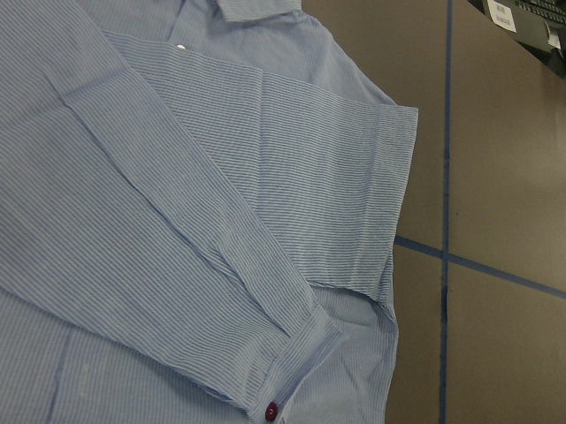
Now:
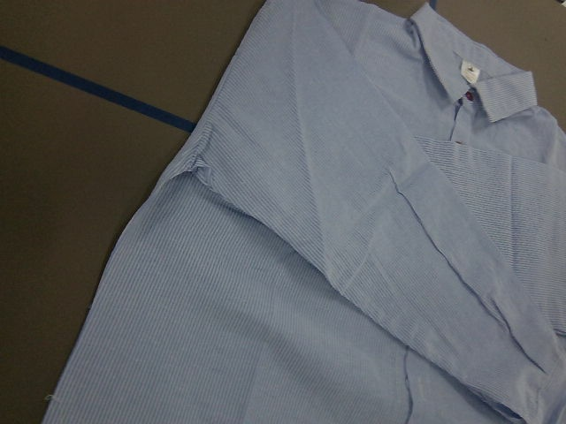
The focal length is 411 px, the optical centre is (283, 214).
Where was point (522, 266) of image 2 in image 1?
[270, 206]
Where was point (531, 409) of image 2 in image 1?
[252, 385]
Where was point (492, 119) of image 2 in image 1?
[228, 18]
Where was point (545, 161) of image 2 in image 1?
[312, 81]
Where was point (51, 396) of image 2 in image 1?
out of view
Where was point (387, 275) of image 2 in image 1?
[33, 222]
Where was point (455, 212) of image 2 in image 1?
[166, 136]
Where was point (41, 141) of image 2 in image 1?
out of view
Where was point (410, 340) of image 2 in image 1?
[71, 314]
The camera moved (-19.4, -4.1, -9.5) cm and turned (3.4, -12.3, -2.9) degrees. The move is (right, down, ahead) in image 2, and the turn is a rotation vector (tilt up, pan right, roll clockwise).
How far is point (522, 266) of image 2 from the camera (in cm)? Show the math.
Same point in image 1: (270, 206)
Lens distortion: small
Corrected for the turn = (270, 206) rotated by (-3.4, 12.3, 2.9) degrees = (359, 232)
Disparity in x = 359 - 522 = -163 px
Pixels from centre = 359 - 283 = 76 px
Depth = (focal length * move right - pixels from centre * move ahead) / disparity = (411 * (-19.4) - 76 * (-9.5)) / (-163) = (-7973.4 - (-722)) / (-163) = -7251.4 / (-163) = 44.5 cm
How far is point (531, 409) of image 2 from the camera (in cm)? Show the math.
Same point in image 1: (252, 385)
Lens distortion: small
Corrected for the turn = (252, 385) rotated by (-3.4, 12.3, 2.9) degrees = (331, 416)
Disparity in x = 331 - 531 = -200 px
Pixels from centre = 331 - 283 = 48 px
Depth = (focal length * move right - pixels from centre * move ahead) / disparity = (411 * (-19.4) - 48 * (-9.5)) / (-200) = (-7973.4 - (-456)) / (-200) = -7517.4 / (-200) = 37.6 cm
